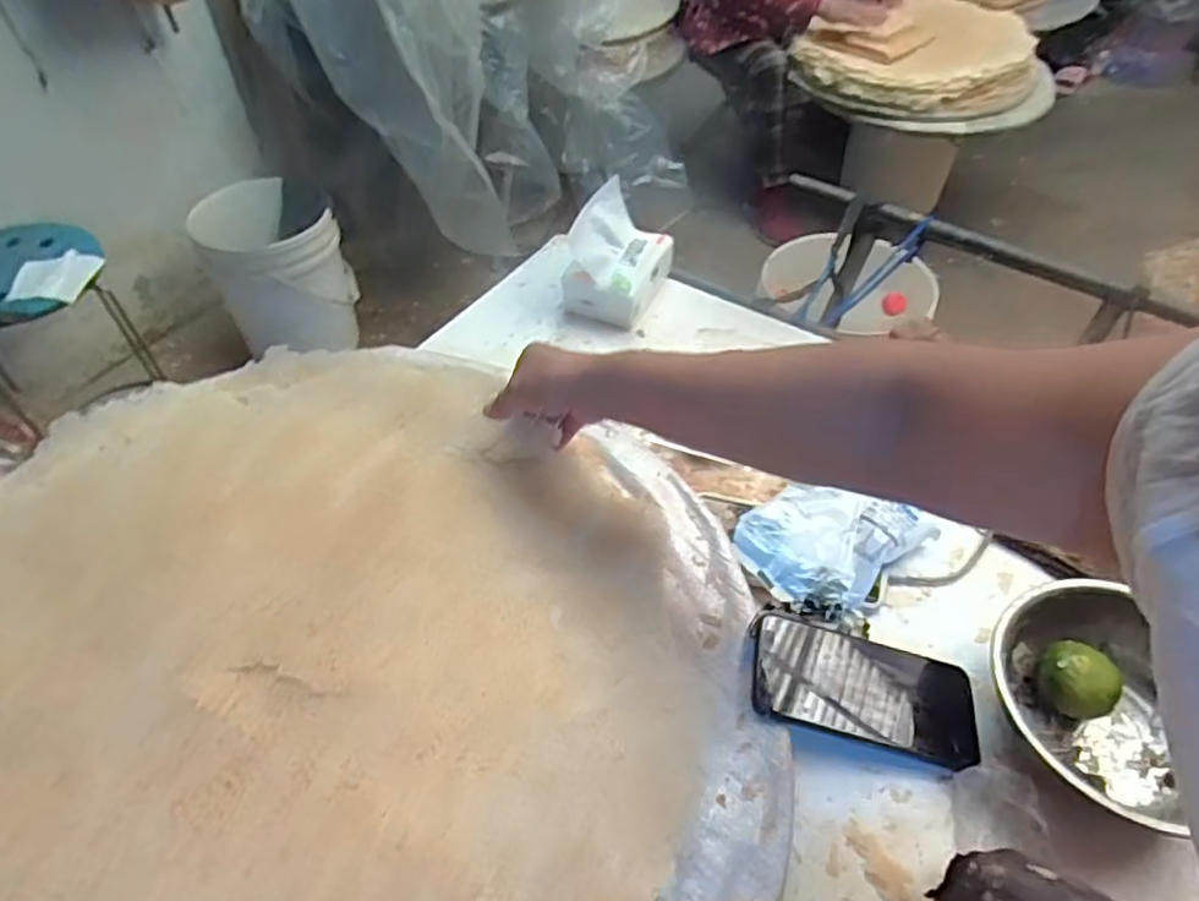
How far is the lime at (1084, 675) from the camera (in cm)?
50.1
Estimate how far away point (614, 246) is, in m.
0.752
